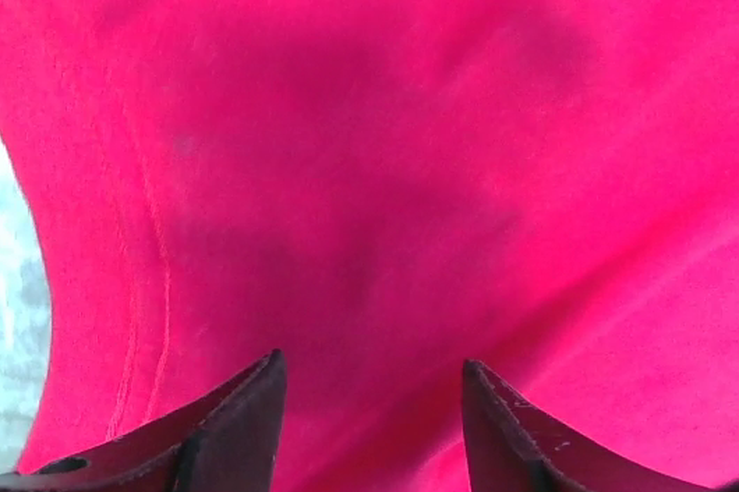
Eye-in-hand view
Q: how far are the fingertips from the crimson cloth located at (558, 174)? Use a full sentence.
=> The gap between the jaw tips and the crimson cloth is about 7.5 cm.
